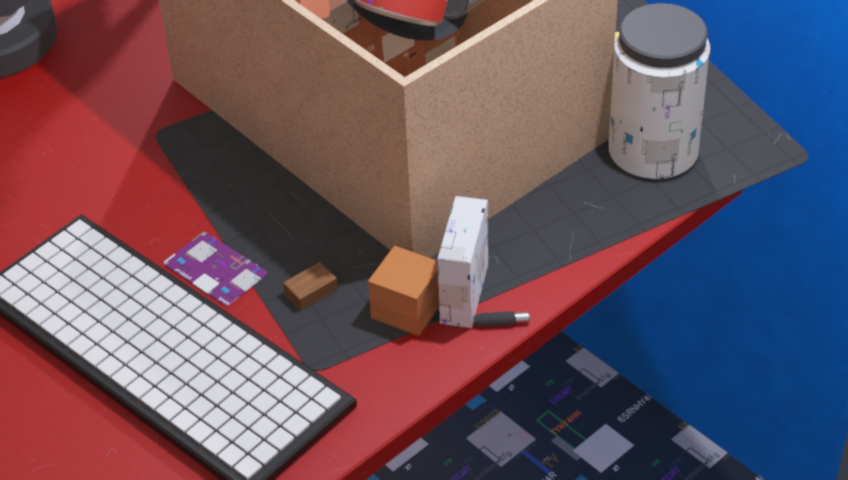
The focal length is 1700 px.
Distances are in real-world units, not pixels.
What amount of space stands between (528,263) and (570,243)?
47 millimetres

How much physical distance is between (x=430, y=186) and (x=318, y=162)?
143mm

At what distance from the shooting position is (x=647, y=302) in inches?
95.37

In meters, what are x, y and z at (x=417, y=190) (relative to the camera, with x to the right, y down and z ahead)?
(-0.006, -0.044, 1.515)

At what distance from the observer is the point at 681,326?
2389 mm

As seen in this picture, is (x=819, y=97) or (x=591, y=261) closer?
(x=591, y=261)

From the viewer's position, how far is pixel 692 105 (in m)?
1.591

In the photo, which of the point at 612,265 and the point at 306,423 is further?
the point at 612,265

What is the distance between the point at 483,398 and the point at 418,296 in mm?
1089

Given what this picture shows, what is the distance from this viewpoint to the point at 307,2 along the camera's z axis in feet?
5.167

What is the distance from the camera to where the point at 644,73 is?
1.556m

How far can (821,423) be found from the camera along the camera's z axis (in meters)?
2.260

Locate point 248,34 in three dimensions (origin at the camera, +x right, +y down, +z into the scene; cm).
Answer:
(-16.4, -19.2, 159.5)

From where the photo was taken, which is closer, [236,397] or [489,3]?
[236,397]

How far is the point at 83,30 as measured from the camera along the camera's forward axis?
184.8 cm

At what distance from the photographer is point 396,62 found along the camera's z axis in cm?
171.1

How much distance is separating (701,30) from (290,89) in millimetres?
383
